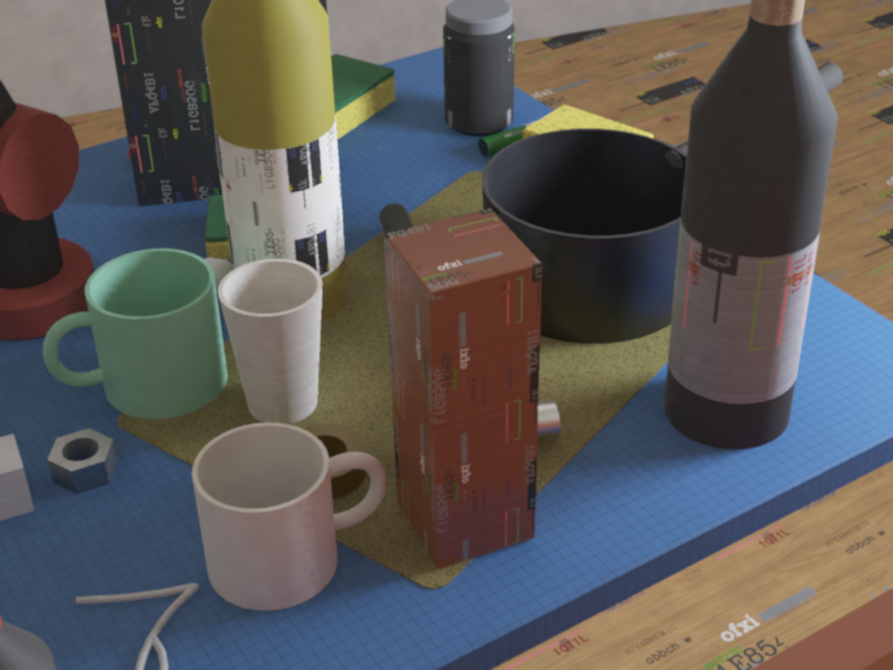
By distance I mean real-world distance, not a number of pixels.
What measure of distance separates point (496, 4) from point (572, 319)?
0.388 meters

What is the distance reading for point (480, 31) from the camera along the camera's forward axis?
4.182 ft

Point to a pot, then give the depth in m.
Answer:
(598, 202), 1.176 m

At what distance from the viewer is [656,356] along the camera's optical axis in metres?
1.048

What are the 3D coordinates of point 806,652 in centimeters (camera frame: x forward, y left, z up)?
(46.6, -11.9, -10.5)

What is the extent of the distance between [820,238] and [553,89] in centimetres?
88.0

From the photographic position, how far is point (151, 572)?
877 millimetres

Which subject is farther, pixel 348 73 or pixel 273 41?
pixel 348 73

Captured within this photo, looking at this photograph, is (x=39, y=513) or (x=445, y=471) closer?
(x=445, y=471)

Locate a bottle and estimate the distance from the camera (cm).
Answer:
(749,234), 86.4 cm

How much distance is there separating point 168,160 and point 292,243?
0.236 m

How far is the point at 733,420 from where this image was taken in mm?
947

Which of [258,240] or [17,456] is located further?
[258,240]

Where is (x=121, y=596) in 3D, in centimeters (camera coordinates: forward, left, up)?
(85.4, 19.7, -15.9)

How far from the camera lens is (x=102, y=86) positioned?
3.423m

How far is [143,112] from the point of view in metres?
1.192

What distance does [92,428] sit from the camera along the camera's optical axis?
3.258 feet

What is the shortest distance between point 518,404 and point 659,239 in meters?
0.250

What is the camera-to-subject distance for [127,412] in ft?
3.286
